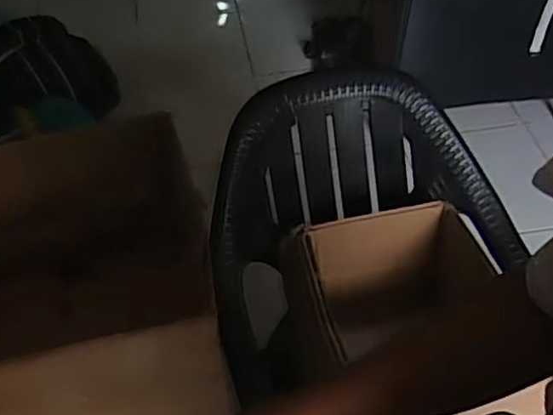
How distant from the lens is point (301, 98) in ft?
3.77

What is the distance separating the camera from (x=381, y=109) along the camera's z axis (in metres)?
1.17

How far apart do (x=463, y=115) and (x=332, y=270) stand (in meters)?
0.94

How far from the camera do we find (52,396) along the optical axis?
0.79 metres

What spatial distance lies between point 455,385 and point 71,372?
0.48m

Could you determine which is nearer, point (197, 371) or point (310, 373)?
point (197, 371)

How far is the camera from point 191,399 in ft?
2.95

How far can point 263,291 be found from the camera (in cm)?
121.8

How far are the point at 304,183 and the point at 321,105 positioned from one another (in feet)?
0.48

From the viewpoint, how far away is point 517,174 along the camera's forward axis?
6.901ft

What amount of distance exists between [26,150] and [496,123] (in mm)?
1497

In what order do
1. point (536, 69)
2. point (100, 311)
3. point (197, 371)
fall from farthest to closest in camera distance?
1. point (536, 69)
2. point (100, 311)
3. point (197, 371)

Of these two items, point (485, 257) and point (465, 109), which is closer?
point (485, 257)

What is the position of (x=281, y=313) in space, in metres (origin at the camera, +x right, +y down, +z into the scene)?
(0.008, 0.206, 1.257)

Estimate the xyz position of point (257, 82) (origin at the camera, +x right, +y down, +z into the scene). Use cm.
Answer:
(-7.6, -49.3, 247.0)

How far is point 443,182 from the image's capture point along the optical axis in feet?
3.93

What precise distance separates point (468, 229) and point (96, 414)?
2.403 ft

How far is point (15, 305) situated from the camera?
3.503ft

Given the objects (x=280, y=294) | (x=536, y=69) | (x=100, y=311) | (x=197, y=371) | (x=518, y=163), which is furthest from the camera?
(x=518, y=163)

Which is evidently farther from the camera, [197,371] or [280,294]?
[280,294]

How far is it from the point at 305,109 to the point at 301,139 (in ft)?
0.18

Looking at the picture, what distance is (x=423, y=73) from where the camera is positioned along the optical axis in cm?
177.4

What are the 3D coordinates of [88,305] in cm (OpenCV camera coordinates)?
(-33.2, 17.4, 111.0)
